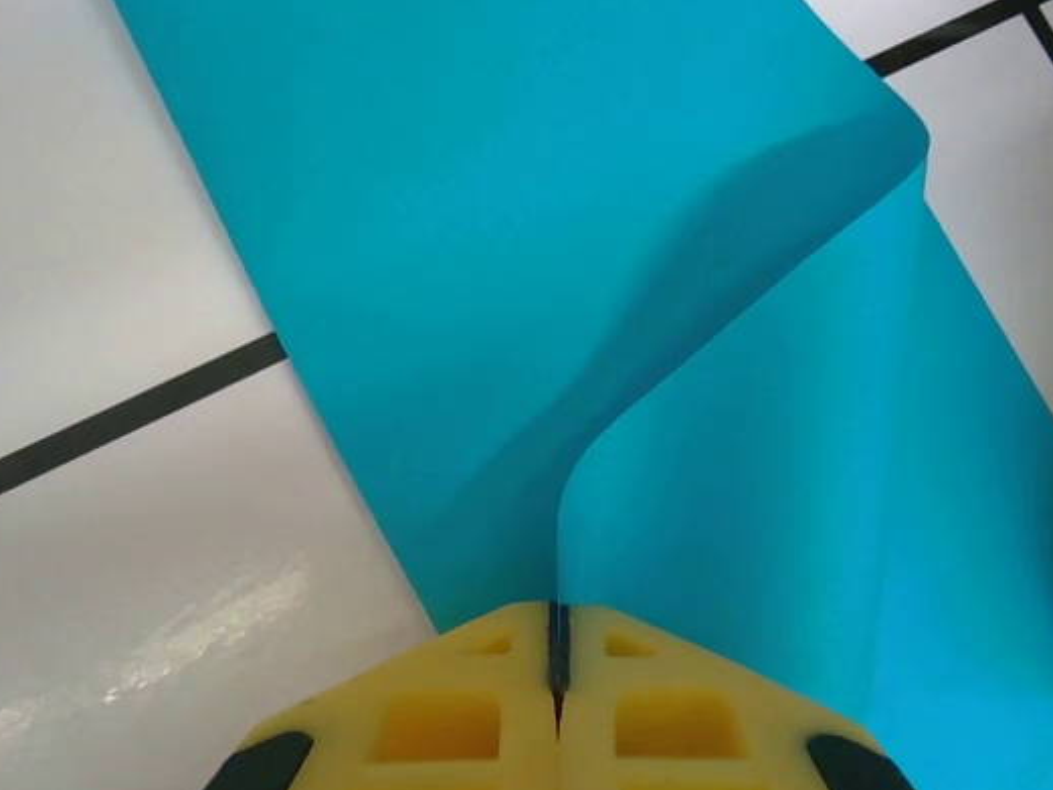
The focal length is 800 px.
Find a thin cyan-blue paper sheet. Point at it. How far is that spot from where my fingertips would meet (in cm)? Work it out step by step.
Where the fingertips would meet: pixel (560, 647), depth ≈ 9.4 cm
Thin cyan-blue paper sheet: pixel (643, 342), depth ≈ 11.1 cm
Forward = object depth − fingertip depth = 11.1 − 9.4 = 1.7 cm
Right of the fingertips ≈ 1.2 cm
Down from the fingertips ≈ -3.6 cm
Straight-line distance = √(forward² + right² + down²) = √(1.7² + 1.2² + (-3.6)²) = 4.2 cm
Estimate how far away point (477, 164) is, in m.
0.111
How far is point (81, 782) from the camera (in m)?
0.091
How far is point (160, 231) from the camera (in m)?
0.103
